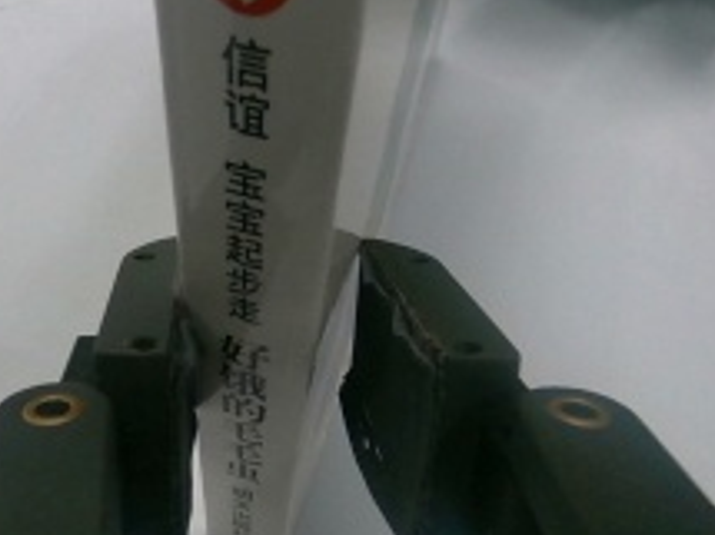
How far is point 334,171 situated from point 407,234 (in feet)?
0.433

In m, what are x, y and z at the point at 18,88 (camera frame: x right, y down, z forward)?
(-0.107, -0.058, 0.218)

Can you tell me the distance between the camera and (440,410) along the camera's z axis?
80mm

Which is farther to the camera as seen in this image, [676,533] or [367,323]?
[367,323]

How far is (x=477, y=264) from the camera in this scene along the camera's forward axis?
0.196 m

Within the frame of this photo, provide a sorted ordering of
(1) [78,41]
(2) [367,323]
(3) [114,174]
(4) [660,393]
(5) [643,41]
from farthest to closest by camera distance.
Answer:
(5) [643,41] → (1) [78,41] → (3) [114,174] → (4) [660,393] → (2) [367,323]

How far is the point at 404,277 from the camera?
0.096 metres

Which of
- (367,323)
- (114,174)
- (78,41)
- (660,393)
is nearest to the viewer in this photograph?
(367,323)

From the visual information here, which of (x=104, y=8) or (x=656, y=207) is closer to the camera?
(x=656, y=207)

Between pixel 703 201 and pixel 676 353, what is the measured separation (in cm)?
5.7

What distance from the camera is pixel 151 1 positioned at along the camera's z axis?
0.256 m

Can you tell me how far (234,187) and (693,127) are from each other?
8.22 inches

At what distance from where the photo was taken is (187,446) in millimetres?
85

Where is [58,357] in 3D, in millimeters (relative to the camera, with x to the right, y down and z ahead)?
(-70, 21, 159)

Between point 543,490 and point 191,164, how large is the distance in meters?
0.045

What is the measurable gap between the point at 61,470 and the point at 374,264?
0.051 meters

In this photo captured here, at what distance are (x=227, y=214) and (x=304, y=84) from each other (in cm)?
1.7

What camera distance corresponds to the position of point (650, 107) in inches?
9.74

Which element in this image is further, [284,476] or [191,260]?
[284,476]

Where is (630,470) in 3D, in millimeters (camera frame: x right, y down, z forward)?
(25, 19, 70)

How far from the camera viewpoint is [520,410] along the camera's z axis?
78 mm

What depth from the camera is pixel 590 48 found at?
26.6 cm

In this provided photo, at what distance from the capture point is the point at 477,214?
0.208 metres
